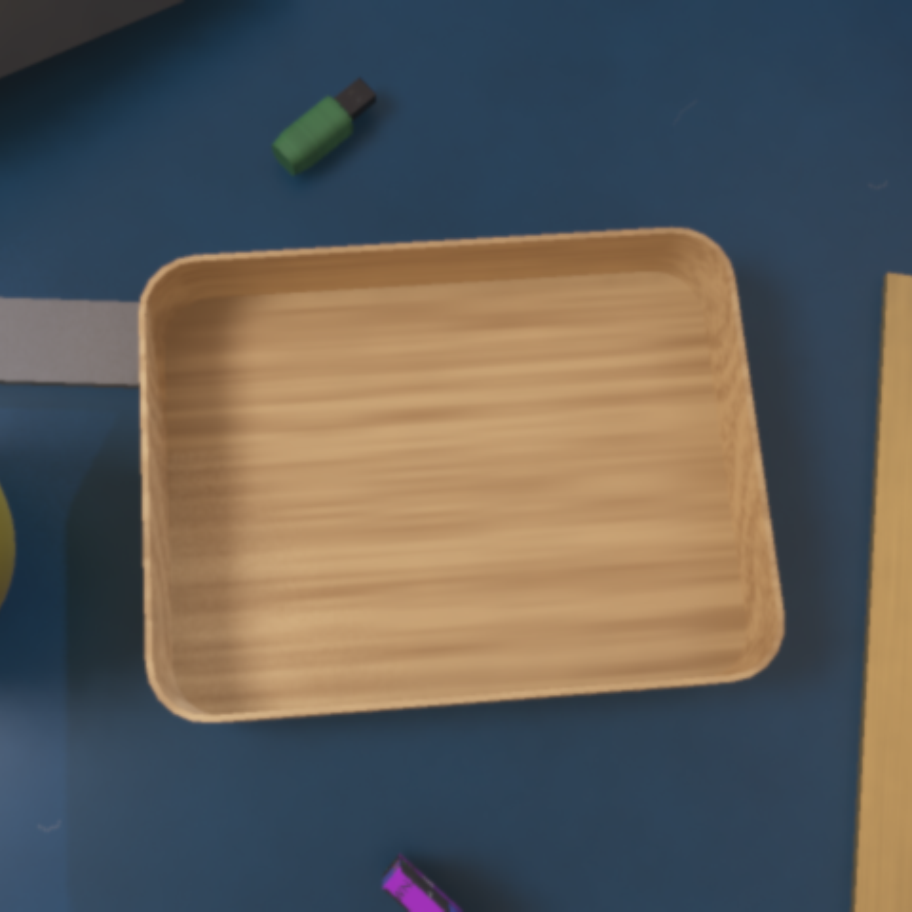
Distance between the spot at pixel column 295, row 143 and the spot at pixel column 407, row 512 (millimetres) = 120
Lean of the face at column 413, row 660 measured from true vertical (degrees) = 90
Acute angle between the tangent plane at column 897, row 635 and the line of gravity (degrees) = 90
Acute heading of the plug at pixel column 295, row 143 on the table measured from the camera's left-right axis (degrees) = 43
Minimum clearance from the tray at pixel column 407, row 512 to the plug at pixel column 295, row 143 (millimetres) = 37
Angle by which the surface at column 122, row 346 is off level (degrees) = 0
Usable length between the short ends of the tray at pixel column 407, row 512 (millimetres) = 167
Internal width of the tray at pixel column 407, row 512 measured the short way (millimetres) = 127
